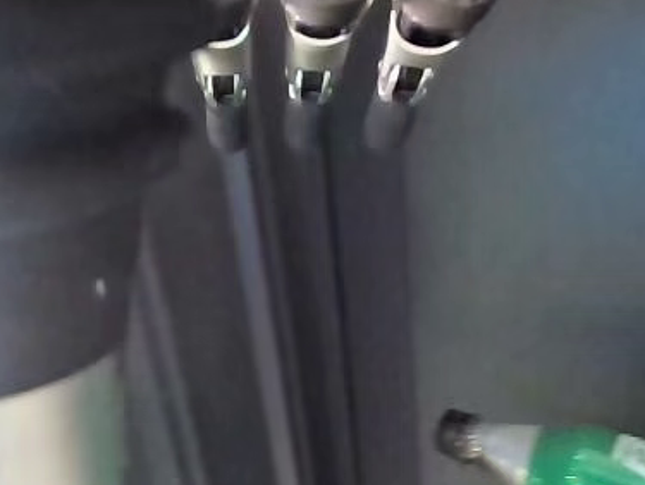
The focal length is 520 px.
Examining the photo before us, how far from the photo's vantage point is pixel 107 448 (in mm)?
76

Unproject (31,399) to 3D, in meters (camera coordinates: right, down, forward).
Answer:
(-0.039, 0.021, 0.063)

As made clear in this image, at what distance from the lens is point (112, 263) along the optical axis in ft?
0.211

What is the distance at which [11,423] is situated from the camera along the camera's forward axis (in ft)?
0.208

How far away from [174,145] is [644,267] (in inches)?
14.57

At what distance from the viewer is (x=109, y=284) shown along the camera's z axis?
0.065 metres

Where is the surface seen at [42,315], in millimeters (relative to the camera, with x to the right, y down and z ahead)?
(-35, 9, 59)

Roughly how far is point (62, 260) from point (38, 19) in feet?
0.088

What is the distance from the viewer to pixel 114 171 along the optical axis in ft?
0.186

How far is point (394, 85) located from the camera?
152 mm

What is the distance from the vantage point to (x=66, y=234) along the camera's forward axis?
5.6 centimetres

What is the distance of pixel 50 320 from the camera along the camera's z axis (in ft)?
0.197

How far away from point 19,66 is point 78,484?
61 mm

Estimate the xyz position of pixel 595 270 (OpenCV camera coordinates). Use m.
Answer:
(0.174, 0.019, 0.380)

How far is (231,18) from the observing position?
0.269ft
